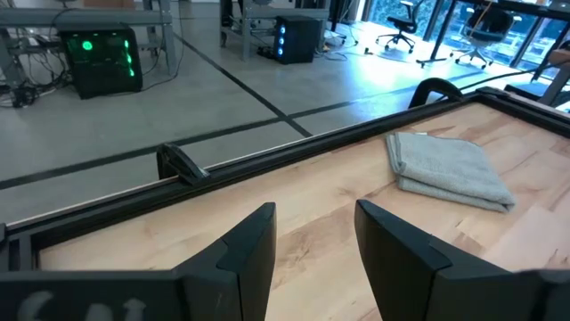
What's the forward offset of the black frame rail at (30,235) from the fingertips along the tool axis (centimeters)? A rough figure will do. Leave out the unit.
11
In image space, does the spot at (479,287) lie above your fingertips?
no
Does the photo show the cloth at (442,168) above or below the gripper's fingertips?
above
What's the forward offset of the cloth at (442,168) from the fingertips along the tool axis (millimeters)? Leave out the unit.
277
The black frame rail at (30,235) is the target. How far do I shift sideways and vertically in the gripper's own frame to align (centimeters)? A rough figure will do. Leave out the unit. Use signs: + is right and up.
-23, -8
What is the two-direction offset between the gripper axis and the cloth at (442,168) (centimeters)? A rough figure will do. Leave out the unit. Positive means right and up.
20, -9
